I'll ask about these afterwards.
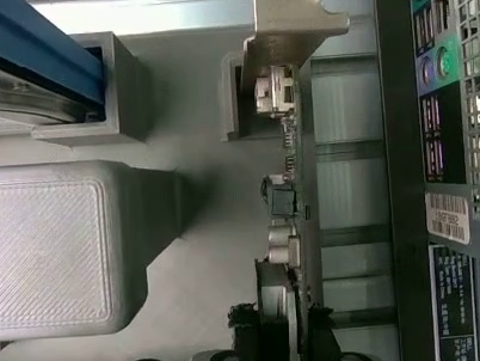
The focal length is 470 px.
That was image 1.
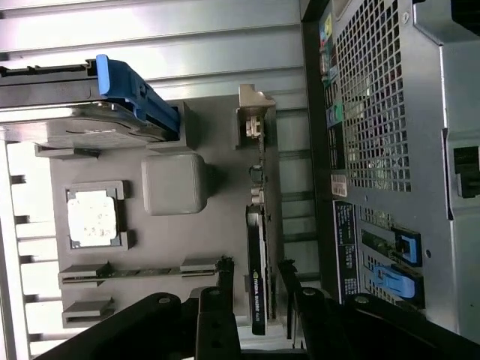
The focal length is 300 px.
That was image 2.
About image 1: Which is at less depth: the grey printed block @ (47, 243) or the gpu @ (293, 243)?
the grey printed block

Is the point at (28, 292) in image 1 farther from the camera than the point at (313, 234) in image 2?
nope

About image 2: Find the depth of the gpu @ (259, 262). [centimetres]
roughly 20.4 cm

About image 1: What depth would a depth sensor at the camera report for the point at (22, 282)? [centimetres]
roughly 7.4 cm

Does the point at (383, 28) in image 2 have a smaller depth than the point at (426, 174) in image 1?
yep

